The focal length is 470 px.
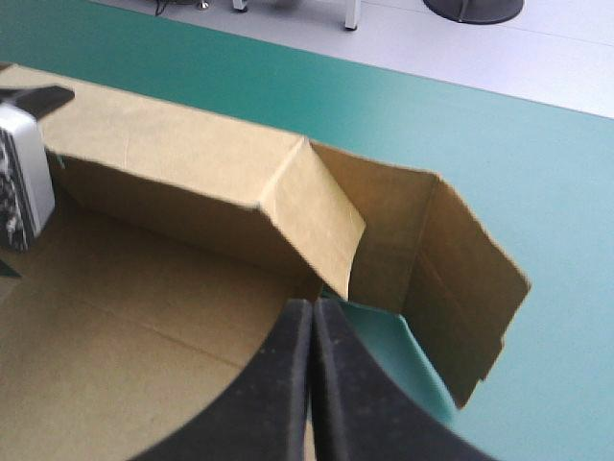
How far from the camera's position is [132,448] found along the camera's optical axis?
37.6 cm

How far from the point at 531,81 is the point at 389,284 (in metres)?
2.041

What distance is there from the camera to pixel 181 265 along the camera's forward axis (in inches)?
18.97

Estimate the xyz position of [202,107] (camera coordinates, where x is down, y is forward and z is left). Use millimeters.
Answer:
(-142, 670, 145)

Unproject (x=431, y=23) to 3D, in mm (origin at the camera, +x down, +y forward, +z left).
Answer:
(-952, 2464, -646)

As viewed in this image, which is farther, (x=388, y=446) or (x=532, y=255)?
(x=532, y=255)

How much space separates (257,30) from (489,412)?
92.28 inches

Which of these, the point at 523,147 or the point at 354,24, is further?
the point at 354,24

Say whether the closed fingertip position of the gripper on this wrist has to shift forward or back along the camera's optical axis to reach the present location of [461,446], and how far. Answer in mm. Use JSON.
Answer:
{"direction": "back", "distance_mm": 59}

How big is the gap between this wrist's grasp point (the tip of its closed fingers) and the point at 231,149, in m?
0.235

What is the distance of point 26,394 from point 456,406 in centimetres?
36.5

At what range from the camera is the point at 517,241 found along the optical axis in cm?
51.5

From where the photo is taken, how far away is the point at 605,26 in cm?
240.0

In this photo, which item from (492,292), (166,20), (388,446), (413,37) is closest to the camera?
(388,446)

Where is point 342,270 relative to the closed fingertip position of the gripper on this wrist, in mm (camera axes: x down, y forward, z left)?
(16, 244, -27)

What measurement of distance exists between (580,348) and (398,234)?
0.207 metres

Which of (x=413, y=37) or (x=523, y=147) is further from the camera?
(x=413, y=37)

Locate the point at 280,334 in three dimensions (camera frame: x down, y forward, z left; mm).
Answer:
(26, 97, 5)

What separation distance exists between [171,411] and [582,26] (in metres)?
2.738

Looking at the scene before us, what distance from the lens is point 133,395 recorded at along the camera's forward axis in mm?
402

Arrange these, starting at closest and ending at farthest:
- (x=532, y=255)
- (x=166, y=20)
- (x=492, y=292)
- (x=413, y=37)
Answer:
1. (x=492, y=292)
2. (x=532, y=255)
3. (x=166, y=20)
4. (x=413, y=37)

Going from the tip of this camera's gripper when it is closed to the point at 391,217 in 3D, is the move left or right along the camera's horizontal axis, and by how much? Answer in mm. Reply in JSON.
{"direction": "right", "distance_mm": 69}

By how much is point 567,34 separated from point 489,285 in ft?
8.249

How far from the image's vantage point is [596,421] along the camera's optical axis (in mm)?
398

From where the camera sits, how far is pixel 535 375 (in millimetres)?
425

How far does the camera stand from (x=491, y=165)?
585 millimetres

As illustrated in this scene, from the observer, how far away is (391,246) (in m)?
0.410
